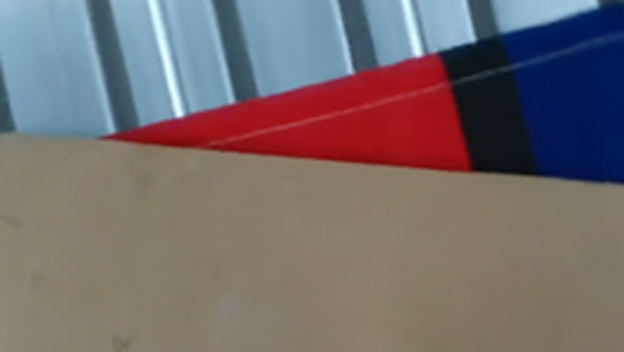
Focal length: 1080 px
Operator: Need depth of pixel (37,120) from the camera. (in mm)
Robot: 360
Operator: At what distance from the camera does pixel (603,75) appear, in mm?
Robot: 335
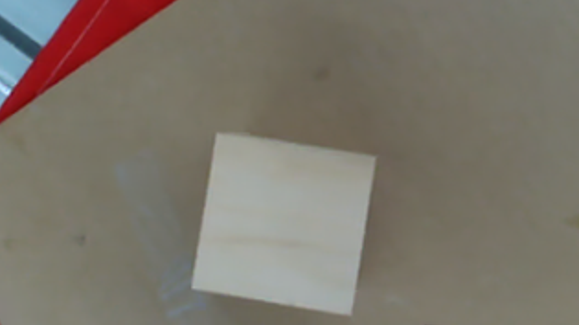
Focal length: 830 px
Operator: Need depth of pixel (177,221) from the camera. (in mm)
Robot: 374
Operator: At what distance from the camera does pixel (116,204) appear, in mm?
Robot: 378
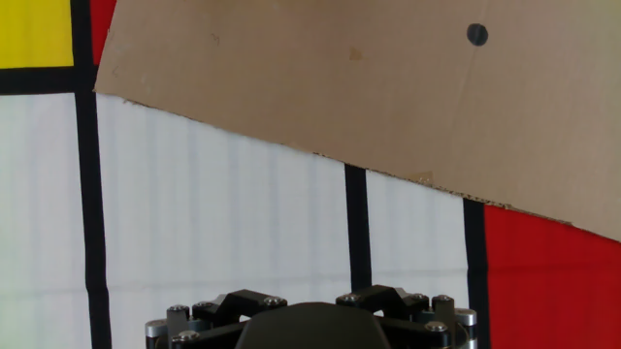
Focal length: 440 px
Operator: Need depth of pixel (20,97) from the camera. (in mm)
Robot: 436
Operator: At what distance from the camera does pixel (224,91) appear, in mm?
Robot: 436
